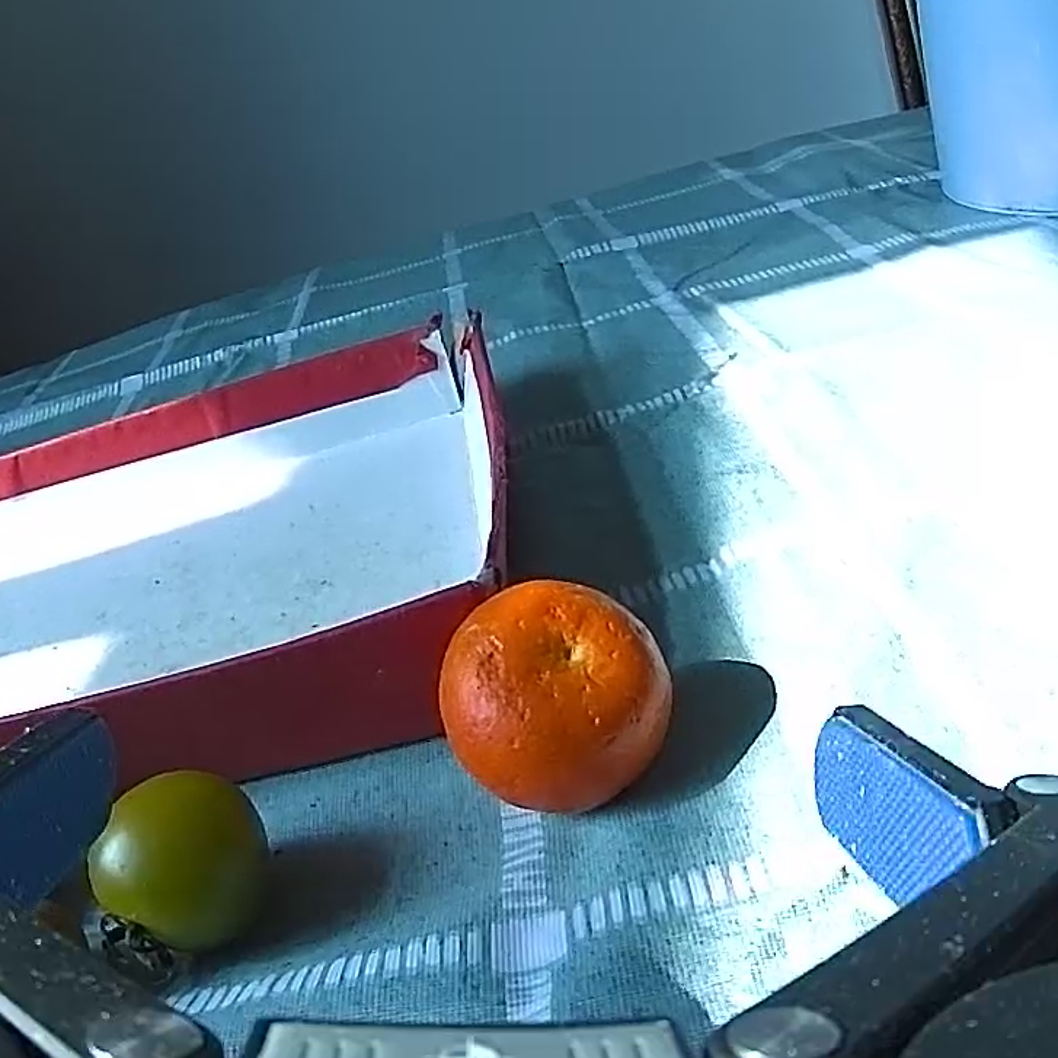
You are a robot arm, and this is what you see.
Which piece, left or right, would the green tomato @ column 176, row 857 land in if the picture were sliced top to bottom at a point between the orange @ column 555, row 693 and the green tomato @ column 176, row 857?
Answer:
Left
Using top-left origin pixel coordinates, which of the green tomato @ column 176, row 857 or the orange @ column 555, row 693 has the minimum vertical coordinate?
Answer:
The orange
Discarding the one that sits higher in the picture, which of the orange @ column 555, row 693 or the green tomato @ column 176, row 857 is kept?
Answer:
The green tomato
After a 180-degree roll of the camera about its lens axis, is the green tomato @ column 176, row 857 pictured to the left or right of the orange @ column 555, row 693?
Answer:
Right
